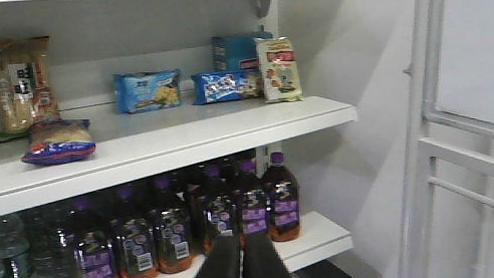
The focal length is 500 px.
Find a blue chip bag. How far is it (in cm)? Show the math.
Location: (215, 87)
Edge pixels: (195, 89), (262, 81)
Span in pixels = √((262 − 195)² + (89 − 81)²) = 67 px
Real span ≈ 16.4 cm
Depth = focal length × real span ÷ span in pixels = 500 × 16.4 ÷ 67 = 122.4 cm
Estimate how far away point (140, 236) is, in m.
0.939
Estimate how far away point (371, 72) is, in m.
1.132
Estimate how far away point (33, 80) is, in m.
0.968
